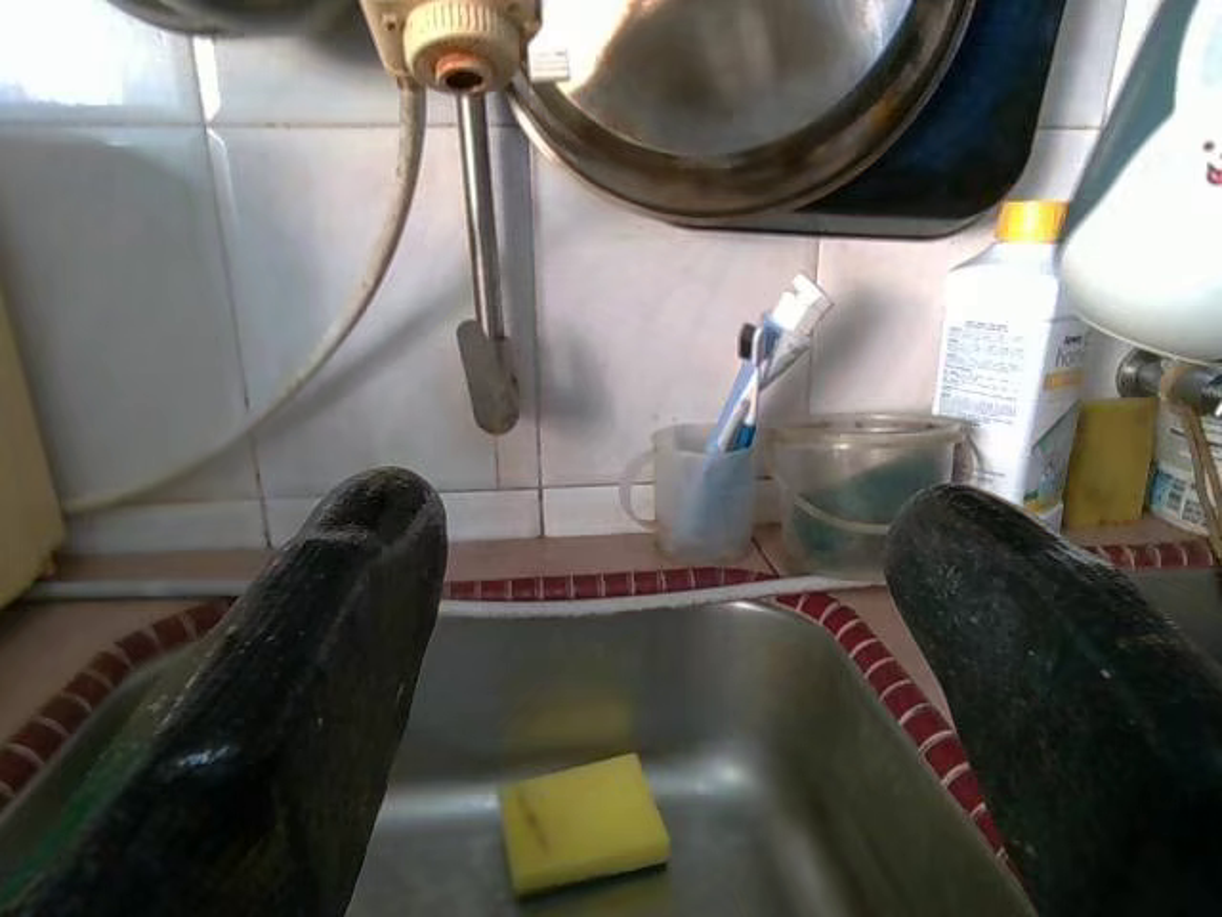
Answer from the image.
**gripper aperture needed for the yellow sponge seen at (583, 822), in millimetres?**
66

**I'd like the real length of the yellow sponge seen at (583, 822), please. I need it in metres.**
0.094

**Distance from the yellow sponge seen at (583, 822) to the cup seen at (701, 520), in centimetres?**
19.9

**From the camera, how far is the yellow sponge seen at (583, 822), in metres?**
0.469

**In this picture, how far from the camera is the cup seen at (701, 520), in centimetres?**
49.7

